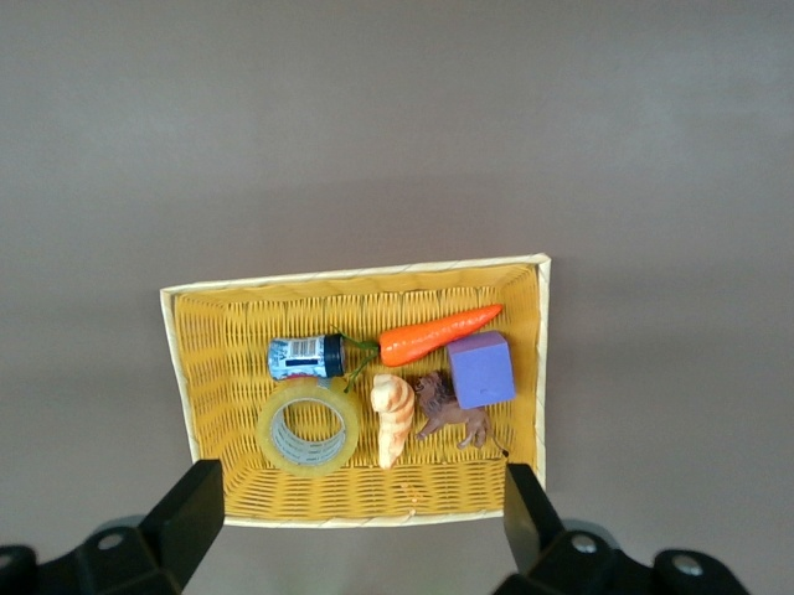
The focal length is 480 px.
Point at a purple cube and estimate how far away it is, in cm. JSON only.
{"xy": [478, 356], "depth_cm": 49.5}
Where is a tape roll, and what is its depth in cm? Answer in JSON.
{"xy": [302, 458], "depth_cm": 54.2}
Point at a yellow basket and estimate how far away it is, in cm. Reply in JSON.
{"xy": [221, 322], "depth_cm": 54.1}
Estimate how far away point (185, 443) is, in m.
0.582
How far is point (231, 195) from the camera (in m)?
0.515
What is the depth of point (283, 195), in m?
0.514
